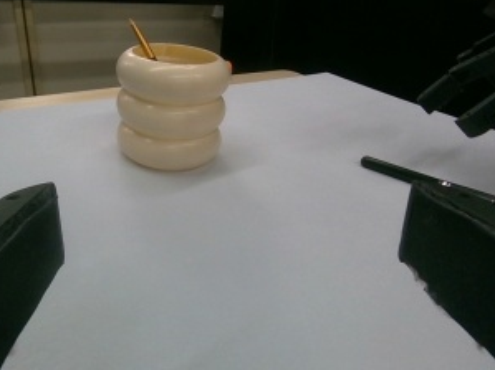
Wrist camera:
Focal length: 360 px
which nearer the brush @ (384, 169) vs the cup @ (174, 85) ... the cup
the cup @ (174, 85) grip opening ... 9.5 cm
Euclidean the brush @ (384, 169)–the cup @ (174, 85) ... 23.8 cm
